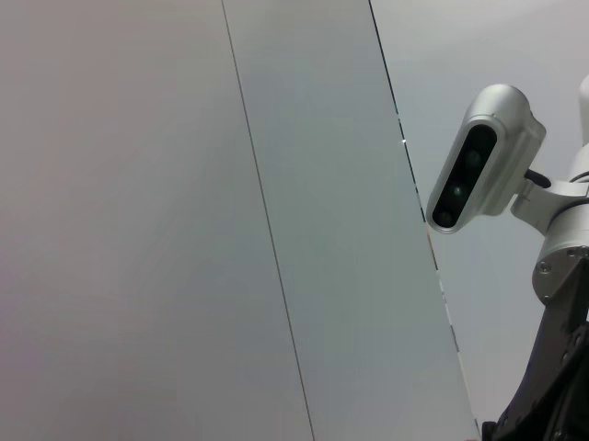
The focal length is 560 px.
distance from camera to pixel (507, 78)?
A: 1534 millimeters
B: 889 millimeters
B: 889 millimeters
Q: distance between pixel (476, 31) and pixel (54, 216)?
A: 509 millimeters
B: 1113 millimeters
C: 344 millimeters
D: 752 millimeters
D: 752 millimeters
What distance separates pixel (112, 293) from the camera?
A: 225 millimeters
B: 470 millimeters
B: 470 millimeters
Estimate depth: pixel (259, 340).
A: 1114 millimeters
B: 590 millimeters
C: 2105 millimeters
B: 590 millimeters
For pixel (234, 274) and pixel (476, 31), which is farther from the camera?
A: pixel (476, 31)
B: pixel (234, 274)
A: pixel (476, 31)
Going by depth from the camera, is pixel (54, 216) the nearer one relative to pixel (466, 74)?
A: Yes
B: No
A: Yes
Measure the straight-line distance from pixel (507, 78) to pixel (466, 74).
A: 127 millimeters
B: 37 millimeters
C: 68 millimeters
C: 68 millimeters
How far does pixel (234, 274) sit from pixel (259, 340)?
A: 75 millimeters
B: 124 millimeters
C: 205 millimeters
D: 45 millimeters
A: 75 millimeters
